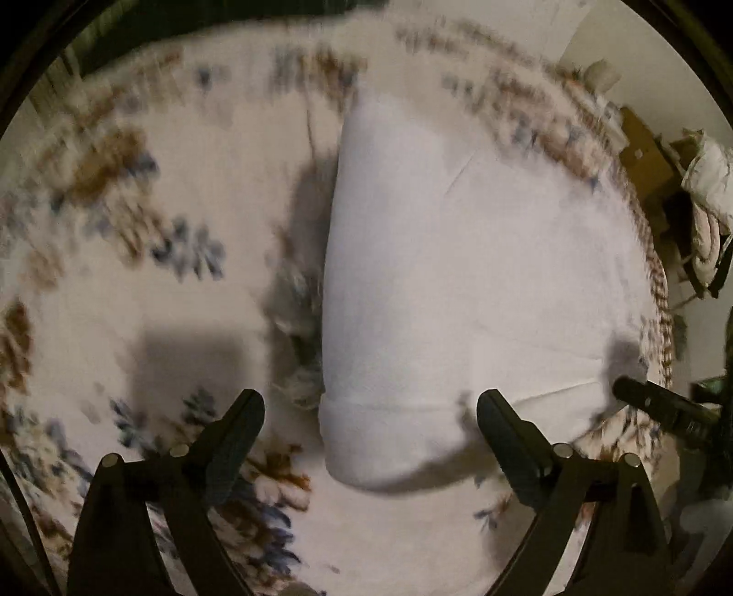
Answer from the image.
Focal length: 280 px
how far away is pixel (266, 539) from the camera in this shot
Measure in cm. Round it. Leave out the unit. 15
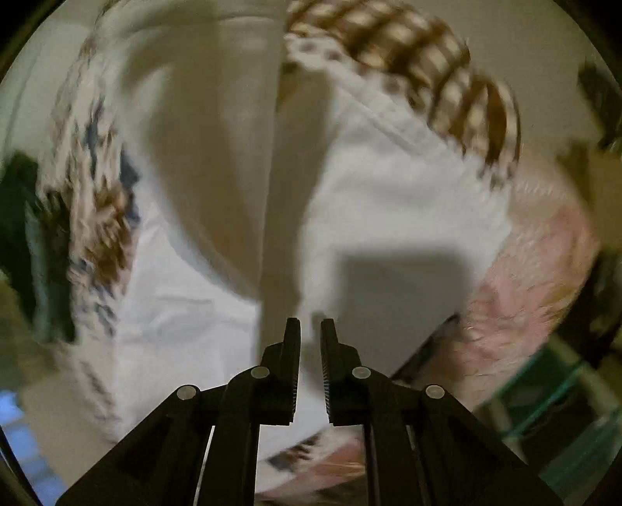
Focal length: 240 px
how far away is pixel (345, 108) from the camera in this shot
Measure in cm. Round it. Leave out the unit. 14
